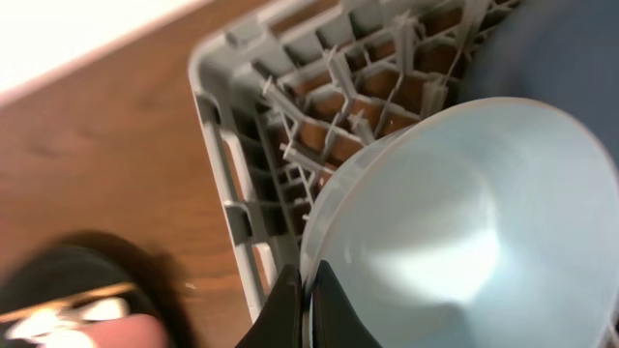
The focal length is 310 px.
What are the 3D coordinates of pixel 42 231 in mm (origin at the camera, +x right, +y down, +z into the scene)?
(-353, 79, 415)

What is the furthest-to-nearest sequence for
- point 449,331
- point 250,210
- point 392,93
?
point 392,93 > point 250,210 > point 449,331

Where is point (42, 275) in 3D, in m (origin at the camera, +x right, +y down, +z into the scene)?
(-0.337, 0.132, 0.396)

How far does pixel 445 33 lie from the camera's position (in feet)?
0.896

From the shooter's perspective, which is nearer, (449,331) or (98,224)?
(449,331)

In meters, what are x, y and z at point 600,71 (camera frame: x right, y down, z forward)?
(0.153, -0.053, 0.162)

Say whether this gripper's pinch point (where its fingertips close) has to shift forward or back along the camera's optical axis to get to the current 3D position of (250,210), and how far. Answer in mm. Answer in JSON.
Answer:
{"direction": "forward", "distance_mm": 143}

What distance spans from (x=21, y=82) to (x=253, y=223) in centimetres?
47.7

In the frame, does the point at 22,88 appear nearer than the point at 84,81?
No

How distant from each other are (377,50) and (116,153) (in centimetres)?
33.4

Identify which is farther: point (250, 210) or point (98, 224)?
point (98, 224)

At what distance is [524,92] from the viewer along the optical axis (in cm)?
17.8

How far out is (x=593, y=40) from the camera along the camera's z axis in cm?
16.4

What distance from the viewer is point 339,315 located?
66mm

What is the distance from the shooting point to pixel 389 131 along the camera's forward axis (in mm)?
280

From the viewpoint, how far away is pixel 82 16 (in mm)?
372

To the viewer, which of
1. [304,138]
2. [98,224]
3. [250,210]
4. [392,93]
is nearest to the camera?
[250,210]

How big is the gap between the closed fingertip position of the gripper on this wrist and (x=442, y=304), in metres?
0.073

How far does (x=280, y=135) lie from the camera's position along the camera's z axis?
0.315 m

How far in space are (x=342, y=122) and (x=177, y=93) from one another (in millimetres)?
210

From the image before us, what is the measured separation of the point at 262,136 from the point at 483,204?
220 millimetres

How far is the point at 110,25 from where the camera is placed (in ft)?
1.291

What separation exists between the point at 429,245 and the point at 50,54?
20.71 inches

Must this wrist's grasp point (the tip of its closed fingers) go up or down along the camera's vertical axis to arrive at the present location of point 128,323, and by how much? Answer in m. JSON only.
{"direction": "down", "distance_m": 0.112}

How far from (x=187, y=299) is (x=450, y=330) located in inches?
11.31

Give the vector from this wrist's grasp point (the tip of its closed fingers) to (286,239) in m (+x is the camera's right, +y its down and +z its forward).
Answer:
(-0.017, 0.023, 0.179)

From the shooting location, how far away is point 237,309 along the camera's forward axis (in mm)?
316
